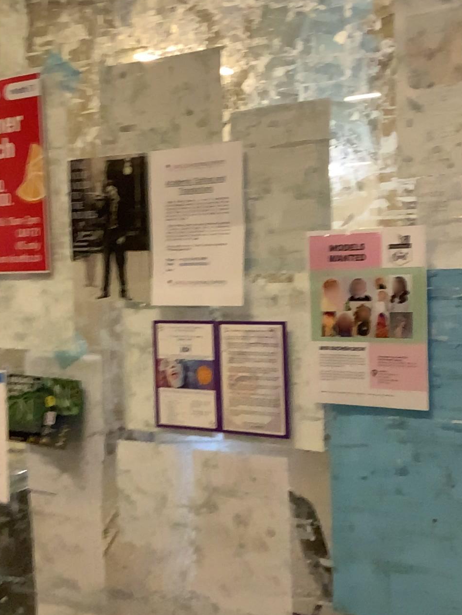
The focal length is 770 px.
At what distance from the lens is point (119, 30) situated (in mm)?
1534

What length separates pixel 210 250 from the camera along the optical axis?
4.69 feet

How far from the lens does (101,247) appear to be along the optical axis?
157 centimetres

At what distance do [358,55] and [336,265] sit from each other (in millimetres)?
353

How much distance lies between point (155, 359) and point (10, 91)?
2.23 feet

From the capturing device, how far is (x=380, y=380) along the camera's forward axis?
126 centimetres

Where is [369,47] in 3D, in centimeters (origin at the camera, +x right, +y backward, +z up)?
(23, -127, 43)

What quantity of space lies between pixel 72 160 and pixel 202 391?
1.86 feet

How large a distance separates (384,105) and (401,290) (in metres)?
0.31

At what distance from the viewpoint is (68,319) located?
65.5 inches

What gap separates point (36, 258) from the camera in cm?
169

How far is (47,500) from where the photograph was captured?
1733mm

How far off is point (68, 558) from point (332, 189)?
1004mm

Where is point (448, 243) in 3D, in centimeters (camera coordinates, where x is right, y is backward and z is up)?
(35, -122, 10)

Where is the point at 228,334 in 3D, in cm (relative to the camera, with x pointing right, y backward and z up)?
(-1, -142, -5)

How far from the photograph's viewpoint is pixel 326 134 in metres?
1.32

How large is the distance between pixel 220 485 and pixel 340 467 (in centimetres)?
26

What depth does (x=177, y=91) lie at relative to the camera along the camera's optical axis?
4.86 feet
